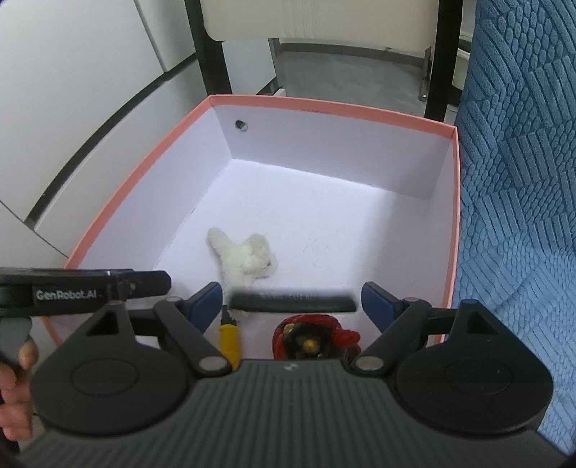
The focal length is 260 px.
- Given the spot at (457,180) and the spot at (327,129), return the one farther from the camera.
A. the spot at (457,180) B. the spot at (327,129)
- B
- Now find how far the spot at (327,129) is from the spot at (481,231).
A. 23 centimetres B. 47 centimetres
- A
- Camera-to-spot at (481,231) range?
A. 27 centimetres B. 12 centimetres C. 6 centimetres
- A
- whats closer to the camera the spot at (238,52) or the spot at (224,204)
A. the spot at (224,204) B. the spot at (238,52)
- A
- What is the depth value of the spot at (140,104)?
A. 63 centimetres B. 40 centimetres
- B
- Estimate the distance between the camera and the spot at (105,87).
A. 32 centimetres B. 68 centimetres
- A
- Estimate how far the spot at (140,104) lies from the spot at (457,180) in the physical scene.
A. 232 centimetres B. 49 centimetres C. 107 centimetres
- B
